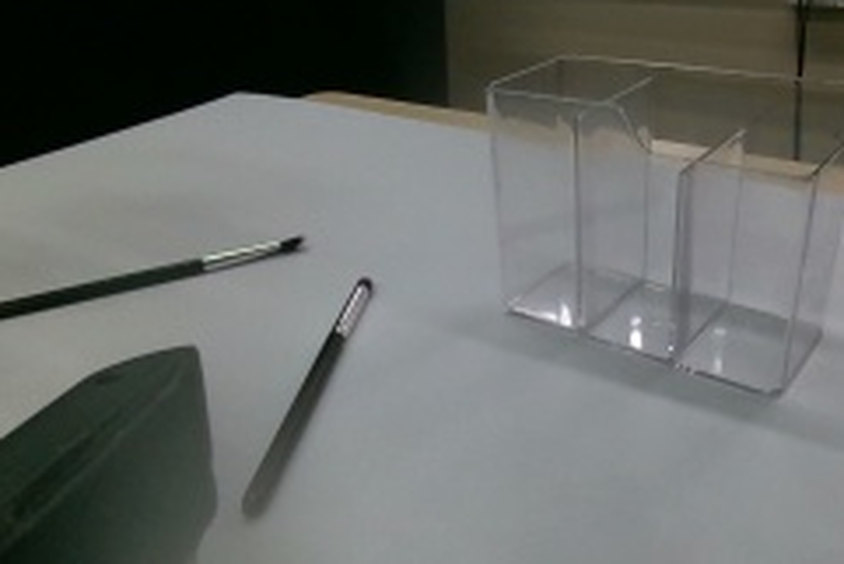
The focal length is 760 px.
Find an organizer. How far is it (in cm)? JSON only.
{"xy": [674, 166], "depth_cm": 25.8}
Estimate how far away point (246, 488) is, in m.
0.251
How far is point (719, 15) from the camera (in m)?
1.468
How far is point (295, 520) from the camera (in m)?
0.240
